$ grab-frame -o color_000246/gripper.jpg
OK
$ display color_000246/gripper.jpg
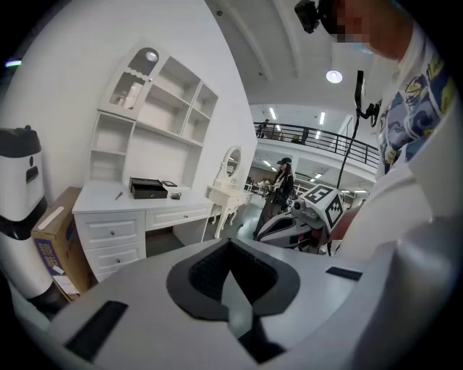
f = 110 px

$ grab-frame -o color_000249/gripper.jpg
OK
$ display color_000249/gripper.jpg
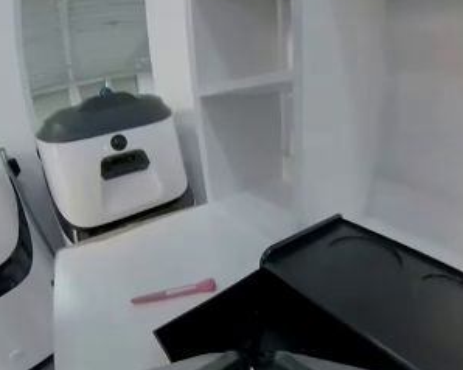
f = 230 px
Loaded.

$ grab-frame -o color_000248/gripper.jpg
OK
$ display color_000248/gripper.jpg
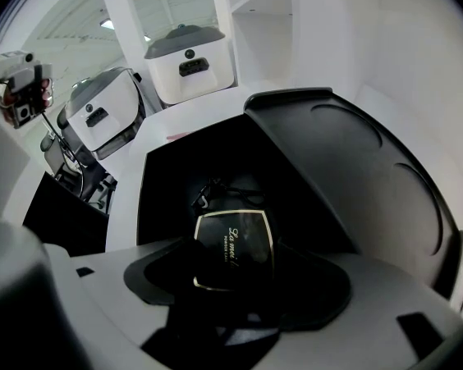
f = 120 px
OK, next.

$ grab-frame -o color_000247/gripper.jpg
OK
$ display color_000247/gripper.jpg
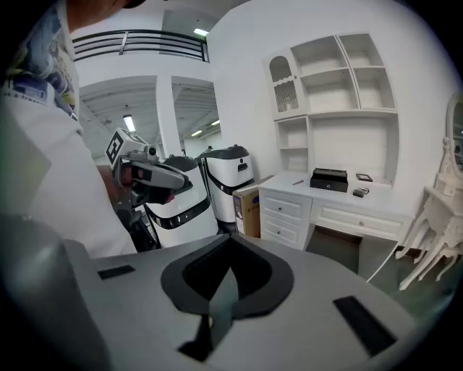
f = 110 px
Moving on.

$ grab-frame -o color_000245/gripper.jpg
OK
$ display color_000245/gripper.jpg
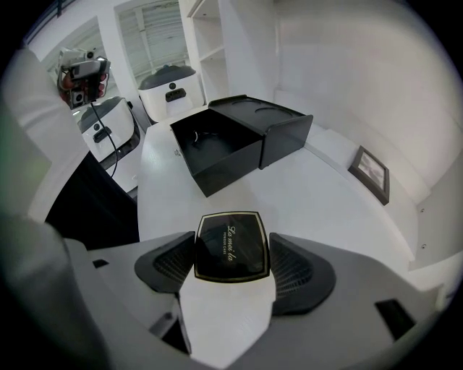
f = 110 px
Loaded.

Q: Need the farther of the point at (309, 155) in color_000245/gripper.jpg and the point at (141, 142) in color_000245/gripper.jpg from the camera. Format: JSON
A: {"result": "point at (141, 142) in color_000245/gripper.jpg"}
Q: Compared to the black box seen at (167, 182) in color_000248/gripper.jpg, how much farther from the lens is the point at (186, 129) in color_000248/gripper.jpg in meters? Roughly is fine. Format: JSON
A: {"result_m": 0.1}
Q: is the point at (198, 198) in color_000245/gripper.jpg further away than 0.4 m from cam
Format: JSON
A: {"result": false}
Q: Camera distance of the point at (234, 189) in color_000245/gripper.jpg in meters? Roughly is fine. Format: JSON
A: {"result_m": 0.2}
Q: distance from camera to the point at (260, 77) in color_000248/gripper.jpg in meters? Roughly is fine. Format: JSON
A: {"result_m": 0.3}
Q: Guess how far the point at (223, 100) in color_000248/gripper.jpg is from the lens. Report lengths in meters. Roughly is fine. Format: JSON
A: {"result_m": 0.3}
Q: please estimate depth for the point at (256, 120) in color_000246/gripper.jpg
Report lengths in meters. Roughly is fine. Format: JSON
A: {"result_m": 4.9}
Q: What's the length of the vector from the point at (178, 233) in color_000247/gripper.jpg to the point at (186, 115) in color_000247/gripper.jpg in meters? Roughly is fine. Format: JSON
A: {"result_m": 3.8}
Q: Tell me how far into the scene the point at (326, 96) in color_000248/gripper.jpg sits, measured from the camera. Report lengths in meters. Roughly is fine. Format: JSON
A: {"result_m": 0.1}
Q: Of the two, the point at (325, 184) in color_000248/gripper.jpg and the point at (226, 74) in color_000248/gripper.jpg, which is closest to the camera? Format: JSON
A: {"result": "point at (325, 184) in color_000248/gripper.jpg"}
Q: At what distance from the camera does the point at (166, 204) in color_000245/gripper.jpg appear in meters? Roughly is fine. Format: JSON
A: {"result_m": 0.2}
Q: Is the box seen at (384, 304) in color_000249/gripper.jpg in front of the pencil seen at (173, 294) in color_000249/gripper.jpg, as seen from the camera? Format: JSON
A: {"result": true}
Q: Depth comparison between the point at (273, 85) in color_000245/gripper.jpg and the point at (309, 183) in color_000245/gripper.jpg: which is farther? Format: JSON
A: {"result": "point at (273, 85) in color_000245/gripper.jpg"}
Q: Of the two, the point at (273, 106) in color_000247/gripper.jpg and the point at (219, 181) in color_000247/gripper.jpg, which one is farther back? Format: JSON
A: {"result": "point at (219, 181) in color_000247/gripper.jpg"}
